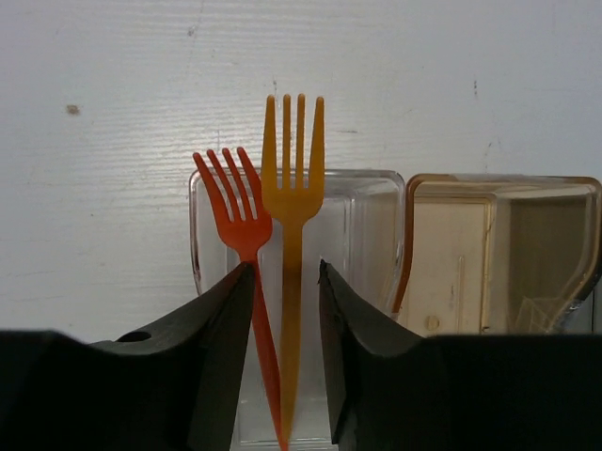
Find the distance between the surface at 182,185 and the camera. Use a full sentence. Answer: The distance from the camera to the surface at 182,185 is 19.6 cm.
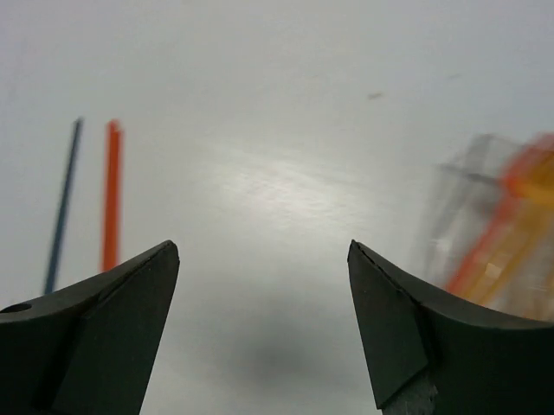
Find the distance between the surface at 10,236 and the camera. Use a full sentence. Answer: The distance from the camera to the surface at 10,236 is 31.1 cm.
